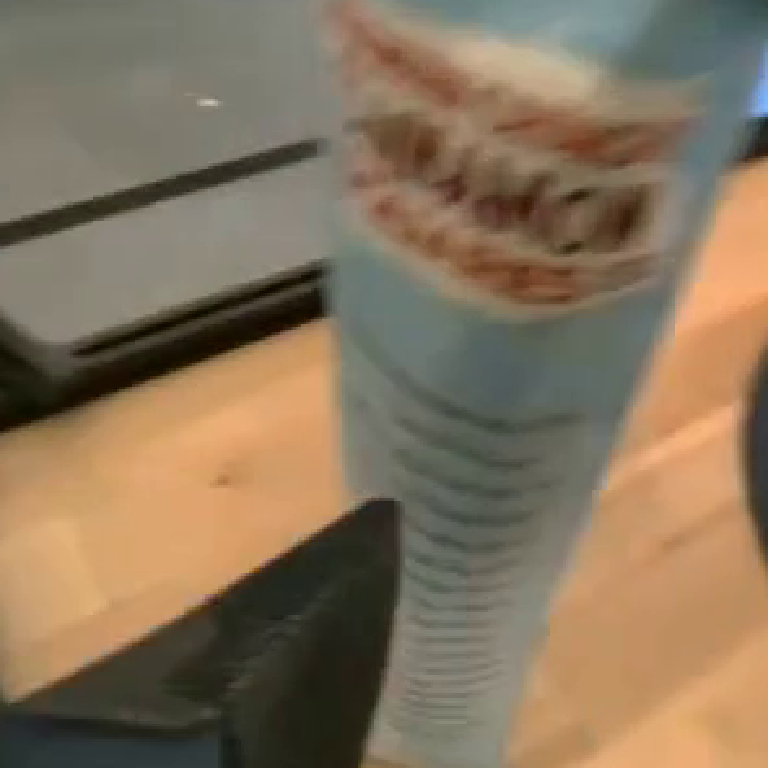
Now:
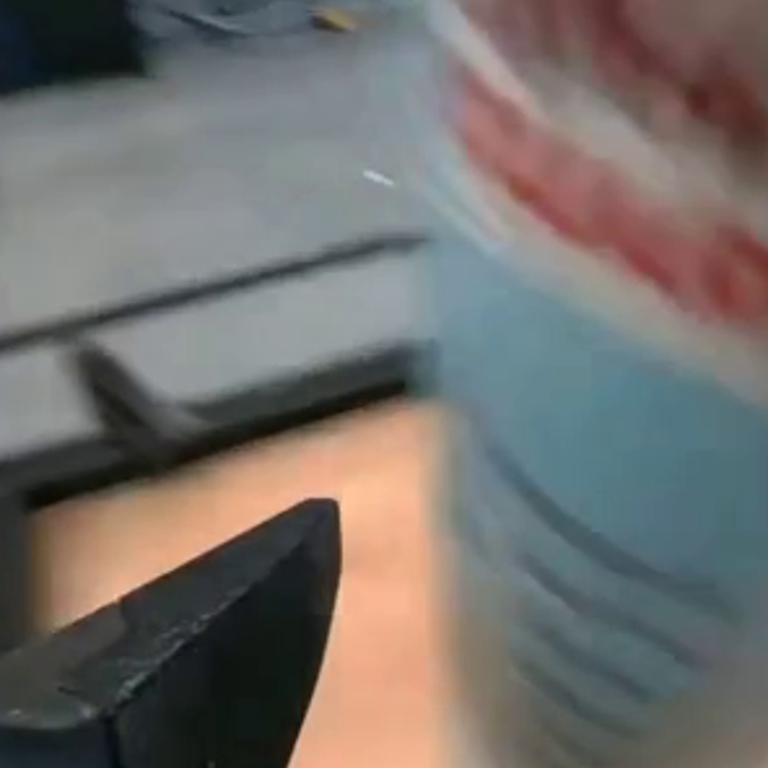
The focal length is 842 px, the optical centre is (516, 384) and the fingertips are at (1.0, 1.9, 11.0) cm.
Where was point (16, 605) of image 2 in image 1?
out of view
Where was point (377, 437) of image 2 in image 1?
[258, 365]
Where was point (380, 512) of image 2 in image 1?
[266, 426]
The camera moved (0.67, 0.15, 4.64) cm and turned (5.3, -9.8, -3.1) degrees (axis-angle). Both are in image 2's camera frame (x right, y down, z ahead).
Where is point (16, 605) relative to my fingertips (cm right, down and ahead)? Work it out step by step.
Same point in image 1: out of view, so can't triangulate
Estimated depth ≈ 28.2 cm
Right of the camera ≈ -16.9 cm
Down from the camera ≈ 7.5 cm
Offset = (right, down, depth) − fingertips = (-16.9, 7.5, 28.2) − (1.0, 1.9, 11.0) = (-17.9, 5.6, 17.2) cm
Is that point where the fingertips would close? no
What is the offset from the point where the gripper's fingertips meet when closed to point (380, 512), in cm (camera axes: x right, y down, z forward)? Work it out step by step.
Same point in image 1: (266, 426)
Lens distortion: small
Corrected for the turn = (266, 426) rotated by (-5.3, 9.8, 3.1) degrees = (411, 493)
Parallax in x = 411 − 380 = 31 px
Pixels from centre = 411 − 516 = -105 px
Depth = (focal length × move right − pixels from centre × move ahead) ÷ parallax = (842 × 0.67 − (-105) × 4.64) ÷ 31 = (564.14 − (-487.2)) ÷ 31 = 1051.34 ÷ 31 = 33.9 cm
Right of the camera = (x − centre x) × depth ÷ focal length = (380 − 516) × 33.9 ÷ 842 = -5.5 cm
Down from the camera = (y − centre y) × depth ÷ focal length = (512 − 384) × 33.9 ÷ 842 = 5.2 cm
Offset = (right, down, depth) − fingertips = (-5.5, 5.2, 33.9) − (1.0, 1.9, 11.0) = (-6.5, 3.3, 22.9) cm
Is that point where the fingertips would close? no
